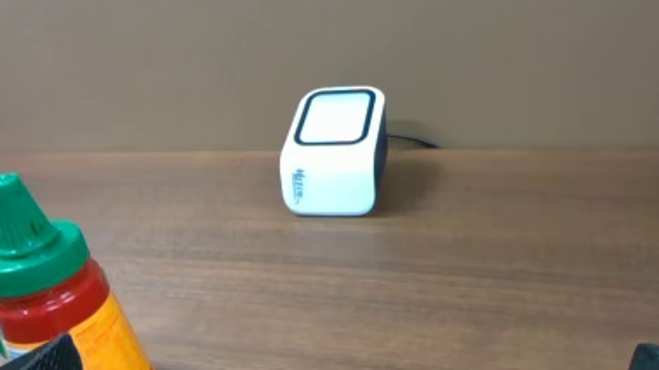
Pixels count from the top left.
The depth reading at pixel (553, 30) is 54.0cm.
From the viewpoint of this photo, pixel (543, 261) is 42.1cm away.
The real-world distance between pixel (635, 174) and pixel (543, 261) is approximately 17.4cm.
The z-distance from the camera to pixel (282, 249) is 48.9cm.
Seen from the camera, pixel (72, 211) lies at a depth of 61.8cm.
